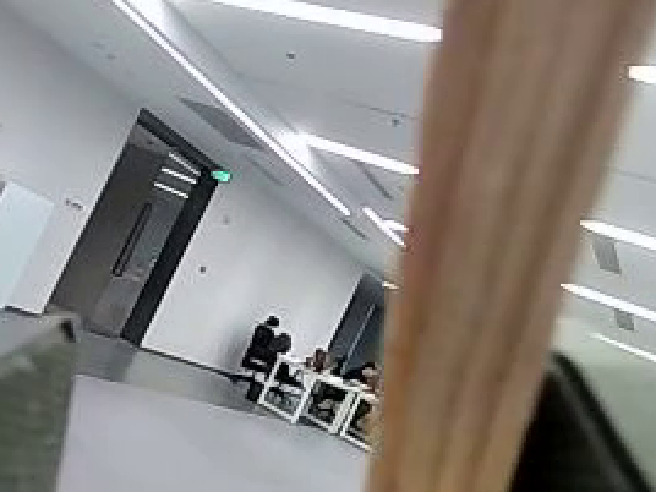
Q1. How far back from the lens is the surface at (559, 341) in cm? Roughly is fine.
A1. 8cm

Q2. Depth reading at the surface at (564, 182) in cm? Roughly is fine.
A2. 7cm

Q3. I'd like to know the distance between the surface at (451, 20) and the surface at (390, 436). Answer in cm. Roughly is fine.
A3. 4cm

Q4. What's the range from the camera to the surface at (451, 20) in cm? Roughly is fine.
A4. 6cm

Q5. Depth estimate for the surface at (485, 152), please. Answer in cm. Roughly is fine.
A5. 6cm

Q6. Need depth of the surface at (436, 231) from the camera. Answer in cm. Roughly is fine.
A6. 7cm

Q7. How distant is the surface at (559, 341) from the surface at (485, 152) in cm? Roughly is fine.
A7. 2cm

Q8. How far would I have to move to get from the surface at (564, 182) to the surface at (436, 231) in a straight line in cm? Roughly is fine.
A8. 1cm

